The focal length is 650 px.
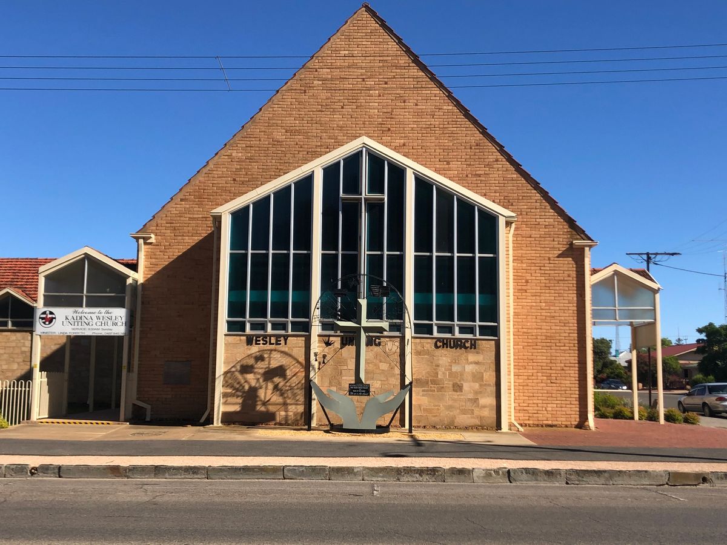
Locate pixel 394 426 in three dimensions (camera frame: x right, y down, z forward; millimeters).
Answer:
(804, 4038, 17109)

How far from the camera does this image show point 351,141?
19.0m

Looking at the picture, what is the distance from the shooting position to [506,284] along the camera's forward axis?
57.6ft

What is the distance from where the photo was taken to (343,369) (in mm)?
17078

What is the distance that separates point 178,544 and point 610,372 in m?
68.6

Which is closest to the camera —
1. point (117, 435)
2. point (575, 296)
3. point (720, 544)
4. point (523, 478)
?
point (720, 544)

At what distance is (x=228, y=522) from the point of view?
773 cm

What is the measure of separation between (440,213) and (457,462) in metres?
7.74

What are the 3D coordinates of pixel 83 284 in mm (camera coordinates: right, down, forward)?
(-8094, 341, 18797)

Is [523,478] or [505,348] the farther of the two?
[505,348]

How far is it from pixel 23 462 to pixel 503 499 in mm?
8051

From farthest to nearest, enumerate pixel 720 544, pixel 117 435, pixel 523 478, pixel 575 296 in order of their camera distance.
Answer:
1. pixel 575 296
2. pixel 117 435
3. pixel 523 478
4. pixel 720 544

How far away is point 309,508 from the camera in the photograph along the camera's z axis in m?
8.63

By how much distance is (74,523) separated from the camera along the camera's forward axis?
766 cm

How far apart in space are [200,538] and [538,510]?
4.51 m

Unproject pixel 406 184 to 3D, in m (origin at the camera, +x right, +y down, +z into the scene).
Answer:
(1.15, -2.36, 17.53)

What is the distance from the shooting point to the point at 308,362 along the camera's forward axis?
17.1 m

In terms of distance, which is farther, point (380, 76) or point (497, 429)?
point (380, 76)

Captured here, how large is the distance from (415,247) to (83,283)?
961 cm

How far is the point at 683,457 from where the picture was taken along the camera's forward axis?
13055 millimetres

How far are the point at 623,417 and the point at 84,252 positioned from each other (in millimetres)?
17896

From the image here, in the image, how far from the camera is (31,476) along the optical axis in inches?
429

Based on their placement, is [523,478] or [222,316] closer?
[523,478]
